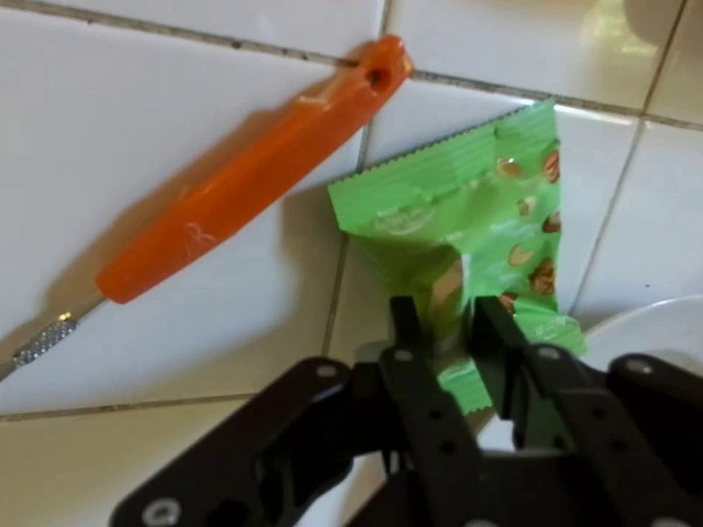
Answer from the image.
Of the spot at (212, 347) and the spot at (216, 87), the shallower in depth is the spot at (216, 87).
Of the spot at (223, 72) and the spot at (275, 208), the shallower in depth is the spot at (223, 72).
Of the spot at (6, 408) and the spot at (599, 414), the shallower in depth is the spot at (599, 414).
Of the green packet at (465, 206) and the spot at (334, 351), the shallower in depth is the green packet at (465, 206).
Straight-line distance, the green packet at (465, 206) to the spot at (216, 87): 8 centimetres.
